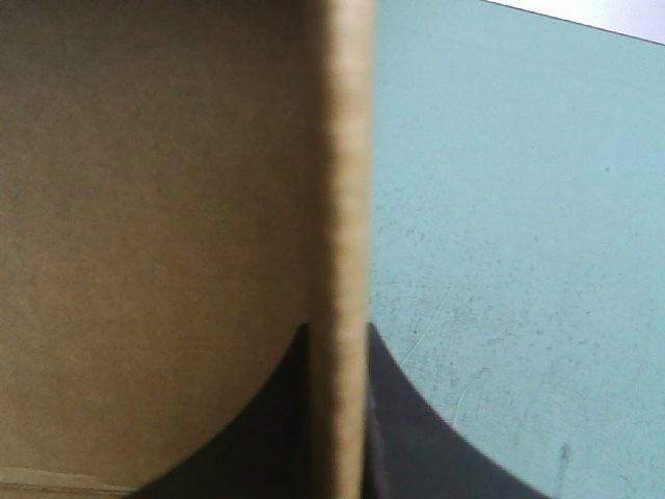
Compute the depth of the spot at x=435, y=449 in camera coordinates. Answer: 0.071 m
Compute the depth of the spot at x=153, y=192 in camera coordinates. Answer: 0.171 m
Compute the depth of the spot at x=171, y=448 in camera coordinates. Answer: 0.191 m
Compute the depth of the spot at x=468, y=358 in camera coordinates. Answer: 0.353 m
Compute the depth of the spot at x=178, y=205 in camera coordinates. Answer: 0.171 m
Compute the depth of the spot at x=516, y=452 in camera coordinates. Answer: 0.333 m
